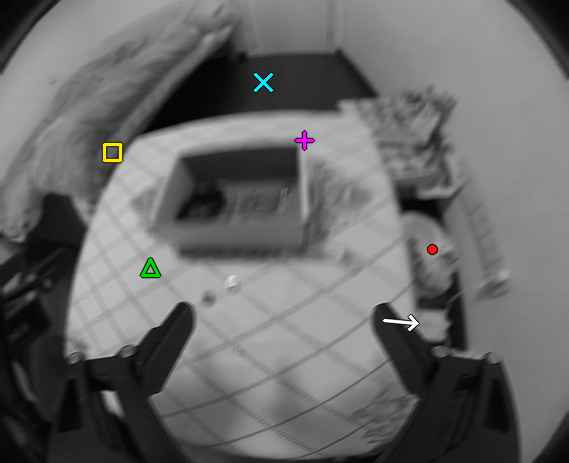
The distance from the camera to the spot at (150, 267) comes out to 28 centimetres.
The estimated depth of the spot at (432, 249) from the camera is 53 centimetres.
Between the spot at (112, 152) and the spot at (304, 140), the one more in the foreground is the spot at (304, 140).
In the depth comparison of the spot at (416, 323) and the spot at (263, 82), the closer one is the spot at (416, 323).
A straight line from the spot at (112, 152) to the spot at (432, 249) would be 100 centimetres long.
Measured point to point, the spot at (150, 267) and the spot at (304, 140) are 33 centimetres apart.
